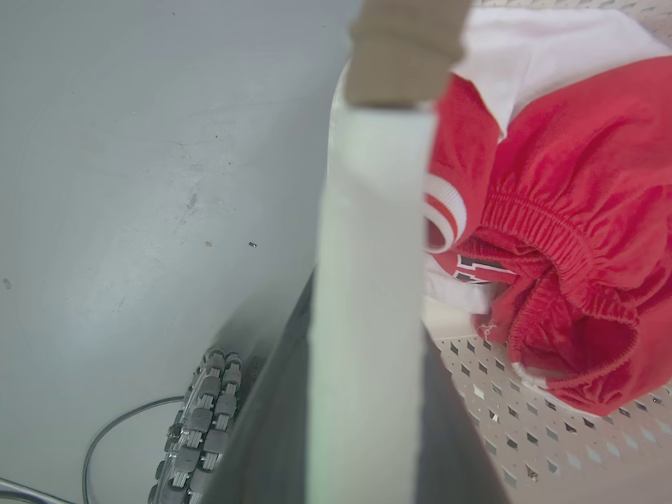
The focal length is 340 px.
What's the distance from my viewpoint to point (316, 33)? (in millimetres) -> 341 millimetres
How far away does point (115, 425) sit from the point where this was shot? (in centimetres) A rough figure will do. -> 46 centimetres
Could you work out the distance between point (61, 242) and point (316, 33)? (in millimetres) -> 349 millimetres
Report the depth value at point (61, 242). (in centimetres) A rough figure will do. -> 39 centimetres
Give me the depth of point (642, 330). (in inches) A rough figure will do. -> 8 inches
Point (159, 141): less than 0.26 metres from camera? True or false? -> false
